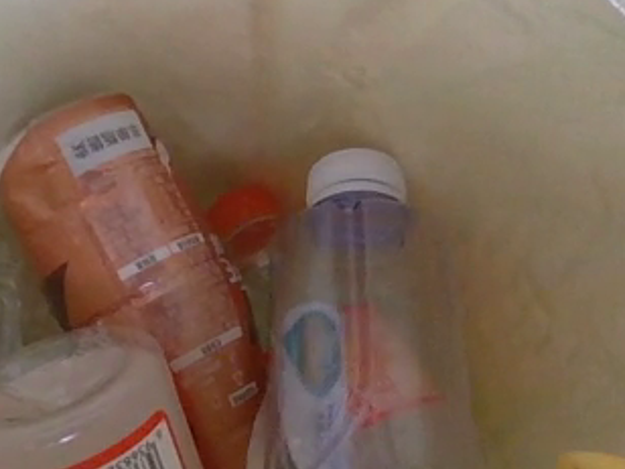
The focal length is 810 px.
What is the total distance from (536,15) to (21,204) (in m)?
0.151

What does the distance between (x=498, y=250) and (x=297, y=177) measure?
91 mm

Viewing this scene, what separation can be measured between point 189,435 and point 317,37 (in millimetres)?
109

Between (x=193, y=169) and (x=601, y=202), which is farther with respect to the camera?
(x=193, y=169)

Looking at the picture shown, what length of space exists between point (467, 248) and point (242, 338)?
71mm

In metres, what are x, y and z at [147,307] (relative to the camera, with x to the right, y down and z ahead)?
(-0.047, 0.021, 0.226)

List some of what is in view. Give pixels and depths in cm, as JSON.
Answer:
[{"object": "white cap", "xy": [358, 177], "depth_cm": 24.0}, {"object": "pale yellow liner", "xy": [575, 9], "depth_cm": 15.6}]

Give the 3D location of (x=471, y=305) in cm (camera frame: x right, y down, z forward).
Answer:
(4.6, 2.1, 24.3)

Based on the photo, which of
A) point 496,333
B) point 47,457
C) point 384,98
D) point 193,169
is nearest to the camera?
point 47,457

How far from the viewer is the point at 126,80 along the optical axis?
248 millimetres

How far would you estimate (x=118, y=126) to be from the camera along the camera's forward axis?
0.235 metres

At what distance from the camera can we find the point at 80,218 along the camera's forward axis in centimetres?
22.5

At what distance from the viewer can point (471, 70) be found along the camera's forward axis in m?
0.185

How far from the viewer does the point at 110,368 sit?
19.8cm

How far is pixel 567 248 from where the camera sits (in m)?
0.198

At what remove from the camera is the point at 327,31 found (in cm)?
21.0

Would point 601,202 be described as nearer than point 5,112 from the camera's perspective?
Yes

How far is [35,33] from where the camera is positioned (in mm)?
220
